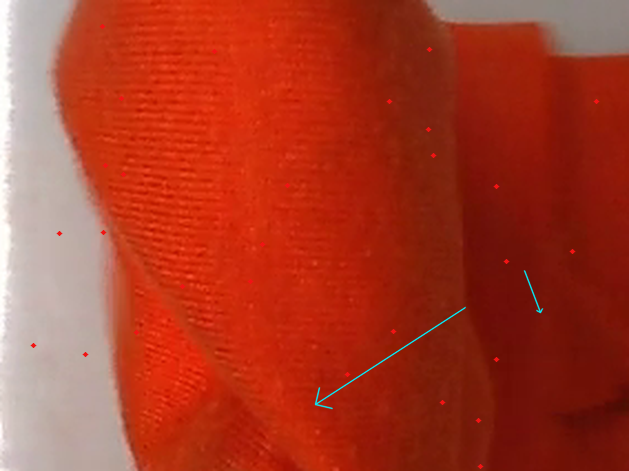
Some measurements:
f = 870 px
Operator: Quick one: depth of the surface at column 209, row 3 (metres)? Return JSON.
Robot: {"value_m": 0.063}
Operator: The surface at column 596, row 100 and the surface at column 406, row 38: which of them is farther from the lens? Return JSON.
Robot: {"value": "surface at column 596, row 100"}
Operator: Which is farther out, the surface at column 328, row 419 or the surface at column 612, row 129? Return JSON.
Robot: {"value": "surface at column 612, row 129"}
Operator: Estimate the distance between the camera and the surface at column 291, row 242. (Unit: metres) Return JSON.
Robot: {"value_m": 0.062}
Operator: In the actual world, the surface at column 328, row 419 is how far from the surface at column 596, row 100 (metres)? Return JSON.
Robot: {"value_m": 0.144}
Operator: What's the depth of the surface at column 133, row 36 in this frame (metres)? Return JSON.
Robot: {"value_m": 0.064}
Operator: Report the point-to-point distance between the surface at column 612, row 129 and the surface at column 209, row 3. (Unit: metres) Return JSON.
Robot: {"value_m": 0.144}
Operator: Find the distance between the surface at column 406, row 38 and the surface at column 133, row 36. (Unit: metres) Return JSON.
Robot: {"value_m": 0.020}
